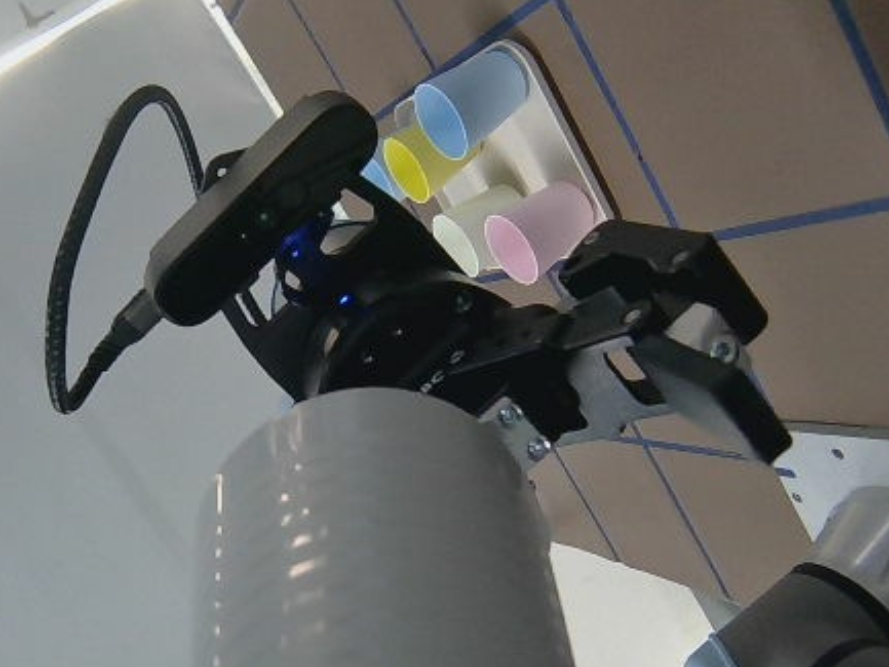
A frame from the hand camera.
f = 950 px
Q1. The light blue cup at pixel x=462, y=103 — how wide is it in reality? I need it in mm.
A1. 64

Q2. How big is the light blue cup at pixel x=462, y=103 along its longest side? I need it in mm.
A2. 105

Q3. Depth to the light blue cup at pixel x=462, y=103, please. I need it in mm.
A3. 850

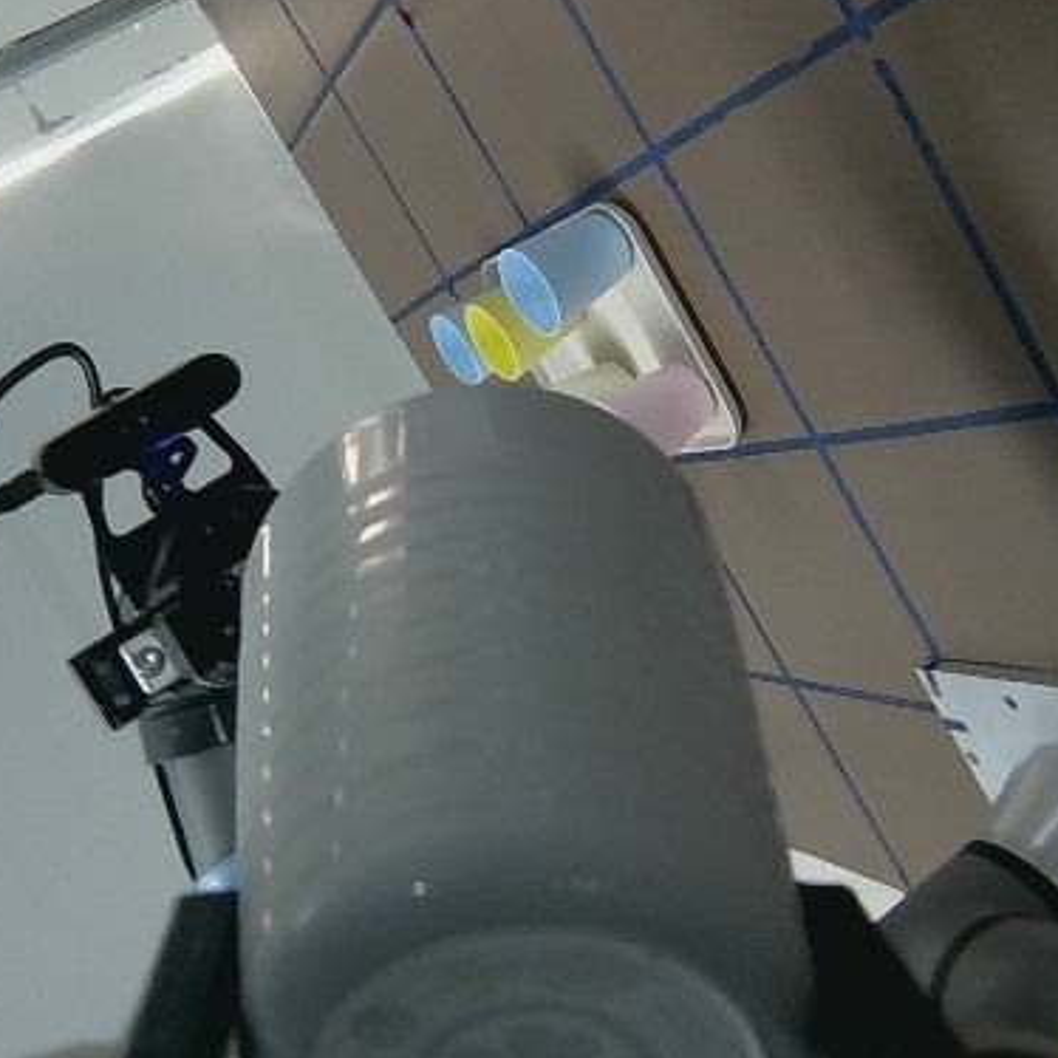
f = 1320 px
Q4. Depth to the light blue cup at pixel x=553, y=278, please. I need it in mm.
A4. 994

